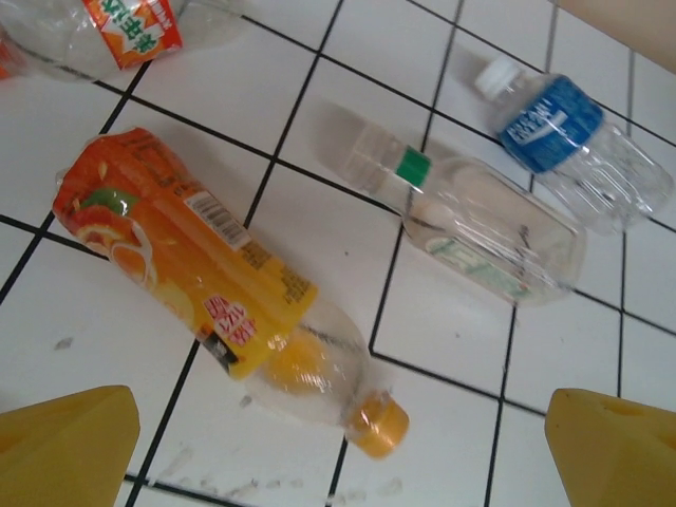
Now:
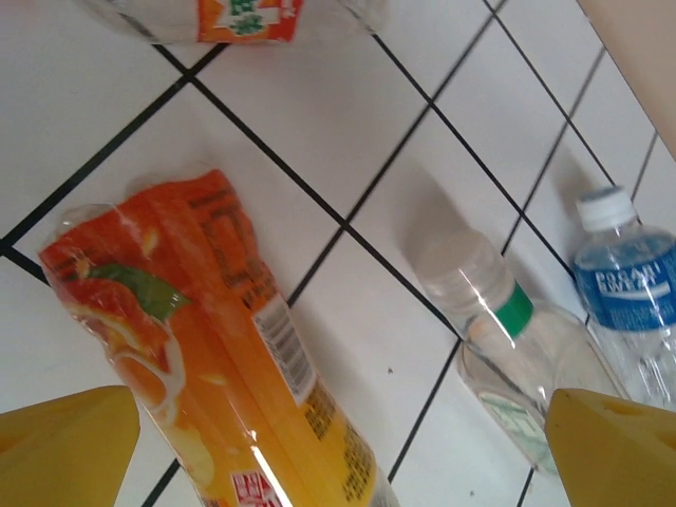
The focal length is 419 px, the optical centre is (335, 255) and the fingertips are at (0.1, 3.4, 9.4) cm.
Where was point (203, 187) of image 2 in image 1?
[130, 136]
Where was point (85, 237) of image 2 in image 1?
[70, 184]
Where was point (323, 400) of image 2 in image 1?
[259, 250]
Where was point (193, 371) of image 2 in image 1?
[154, 239]
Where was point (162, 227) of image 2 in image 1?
[107, 159]
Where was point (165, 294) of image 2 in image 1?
[121, 197]
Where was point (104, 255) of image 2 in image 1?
[82, 189]
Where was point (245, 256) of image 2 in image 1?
[170, 168]
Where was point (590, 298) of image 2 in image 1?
[517, 154]
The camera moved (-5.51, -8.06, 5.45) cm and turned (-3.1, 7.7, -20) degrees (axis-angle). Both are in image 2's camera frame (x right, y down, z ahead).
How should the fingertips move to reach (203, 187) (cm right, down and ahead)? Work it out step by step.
Match in image 1: (130, 136)
Lens distortion: small
Corrected for the turn = (130, 136) rotated by (3.1, -7.7, 20) degrees = (115, 22)
Disparity in y = 22 − 187 = -165 px
Pixels from centre = 22 − 255 = -233 px
Depth = (focal length × move down − pixels from centre × move ahead) ÷ disparity = (419 × (-8.06) − (-233) × 5.45) ÷ (-165) = (-3377.14 − (-1269.85)) ÷ (-165) = -2107.29 ÷ (-165) = 12.8 cm
Right of the camera = (x − centre x) × depth ÷ focal length = (203 − 335) × 12.8 ÷ 419 = -4.0 cm
Down from the camera = (y − centre y) × depth ÷ focal length = (187 − 255) × 12.8 ÷ 419 = -2.1 cm
From the fingertips = (right, down, depth) − fingertips = (-4.0, -2.1, 12.8) − (0.1, 3.4, 9.4) = (-4.1, -5.5, 3.4) cm
Between the fingers? no
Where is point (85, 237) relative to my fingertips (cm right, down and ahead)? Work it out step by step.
Match in image 1: (70, 184)
Lens distortion: small
Corrected for the turn = (70, 184) rotated by (3.1, -7.7, 20) degrees = (30, 45)
Disparity in y = 45 − 237 = -192 px
Pixels from centre = 45 − 255 = -210 px
Depth = (focal length × move down − pixels from centre × move ahead) ÷ disparity = (419 × (-8.06) − (-210) × 5.45) ÷ (-192) = (-3377.14 − (-1144.5)) ÷ (-192) = -2232.64 ÷ (-192) = 11.6 cm
Right of the camera = (x − centre x) × depth ÷ focal length = (85 − 335) × 11.6 ÷ 419 = -6.9 cm
Down from the camera = (y − centre y) × depth ÷ focal length = (237 − 255) × 11.6 ÷ 419 = -0.5 cm
From the fingertips = (right, down, depth) − fingertips = (-6.9, -0.5, 11.6) − (0.1, 3.4, 9.4) = (-7.0, -3.9, 2.2) cm
Between the fingers? no
